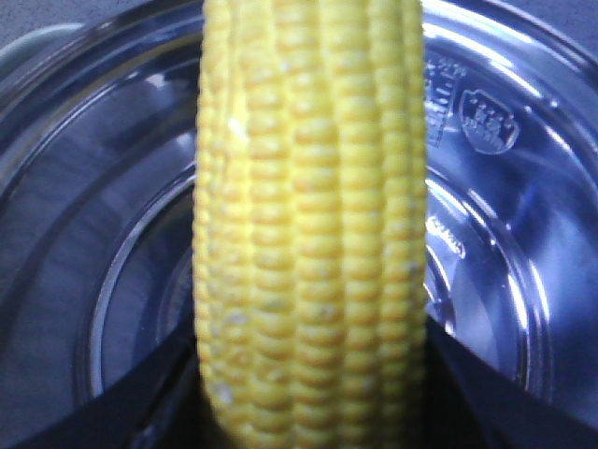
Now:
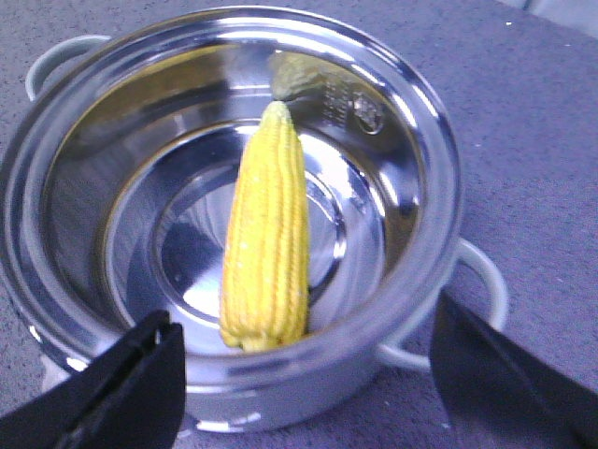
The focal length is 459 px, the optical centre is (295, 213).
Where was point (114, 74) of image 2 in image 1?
[91, 80]
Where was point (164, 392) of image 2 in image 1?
on the gripper
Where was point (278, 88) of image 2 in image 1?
hidden
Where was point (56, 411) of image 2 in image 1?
on the gripper
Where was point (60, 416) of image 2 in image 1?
on the gripper
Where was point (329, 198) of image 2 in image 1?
hidden
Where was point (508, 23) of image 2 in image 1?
out of view
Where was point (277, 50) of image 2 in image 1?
hidden
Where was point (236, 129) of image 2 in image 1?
hidden
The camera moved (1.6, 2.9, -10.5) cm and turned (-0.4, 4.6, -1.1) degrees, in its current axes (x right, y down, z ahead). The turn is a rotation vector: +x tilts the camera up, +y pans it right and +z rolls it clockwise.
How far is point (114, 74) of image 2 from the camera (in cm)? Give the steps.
Match in image 1: (91, 80)
Lens distortion: small
With the camera's turn undone = (91, 80) rotated by (0.4, -4.6, 1.1) degrees = (47, 67)
Shift in x = 47 − 114 = -67 px
Pixels from centre = 47 − 295 = -248 px
Depth = (focal length × move right − pixels from centre × move ahead) ÷ shift = (459 × 1.6 − (-248) × (-10.5)) ÷ (-67) = (734.4 − 2604) ÷ (-67) = -1869.6 ÷ (-67) = 27.9 cm
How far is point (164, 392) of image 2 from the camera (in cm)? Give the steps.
Match in image 1: it moves with the camera, so can't triangulate
Depth ≈ 10.3 cm
